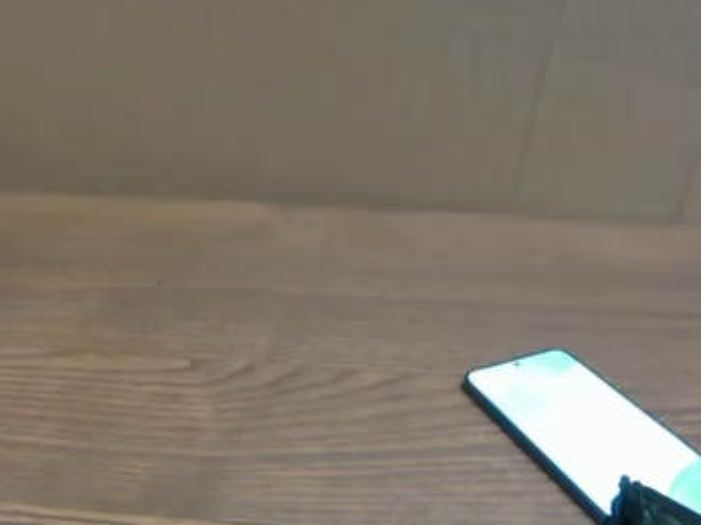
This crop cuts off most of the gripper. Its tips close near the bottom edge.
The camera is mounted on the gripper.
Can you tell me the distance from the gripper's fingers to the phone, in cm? 30.0
